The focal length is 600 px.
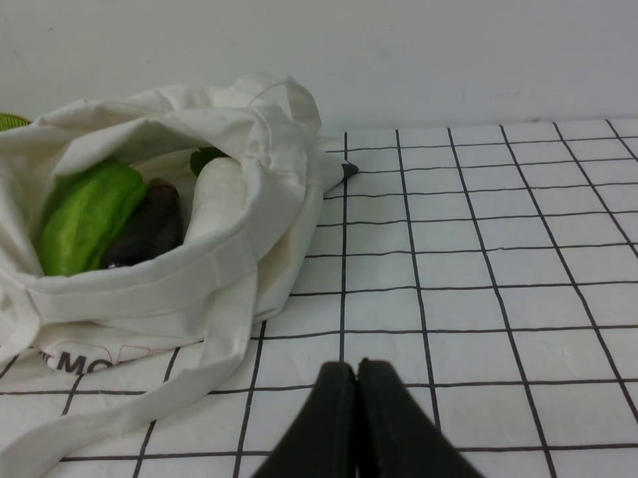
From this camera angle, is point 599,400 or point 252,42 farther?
point 252,42

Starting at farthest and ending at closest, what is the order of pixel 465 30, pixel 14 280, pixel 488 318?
pixel 465 30 > pixel 488 318 > pixel 14 280

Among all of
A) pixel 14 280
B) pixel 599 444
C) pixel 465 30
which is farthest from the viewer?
pixel 465 30

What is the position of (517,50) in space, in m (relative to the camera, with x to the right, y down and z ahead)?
(0.175, -0.166, 0.531)

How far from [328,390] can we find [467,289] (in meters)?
0.294

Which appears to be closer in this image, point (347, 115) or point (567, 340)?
point (567, 340)

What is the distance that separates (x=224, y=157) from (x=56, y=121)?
11.3 centimetres

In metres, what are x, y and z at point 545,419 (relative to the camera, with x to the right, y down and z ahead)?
(0.112, 0.089, 0.295)

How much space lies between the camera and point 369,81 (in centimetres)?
55.7

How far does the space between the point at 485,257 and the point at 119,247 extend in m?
0.237

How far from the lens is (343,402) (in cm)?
9.6

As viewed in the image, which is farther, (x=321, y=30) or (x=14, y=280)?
(x=321, y=30)

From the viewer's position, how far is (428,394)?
315mm

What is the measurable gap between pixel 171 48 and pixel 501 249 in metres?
0.343

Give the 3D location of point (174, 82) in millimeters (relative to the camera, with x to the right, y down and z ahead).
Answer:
(-135, -146, 571)

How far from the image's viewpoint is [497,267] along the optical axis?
39.5 cm

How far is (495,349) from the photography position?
0.336 m

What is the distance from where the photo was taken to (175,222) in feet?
1.380

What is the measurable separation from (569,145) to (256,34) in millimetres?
293

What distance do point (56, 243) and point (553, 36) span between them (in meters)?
0.431

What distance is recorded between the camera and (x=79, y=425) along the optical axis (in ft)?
0.989

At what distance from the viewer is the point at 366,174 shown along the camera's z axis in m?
0.515

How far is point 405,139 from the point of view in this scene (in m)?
0.563
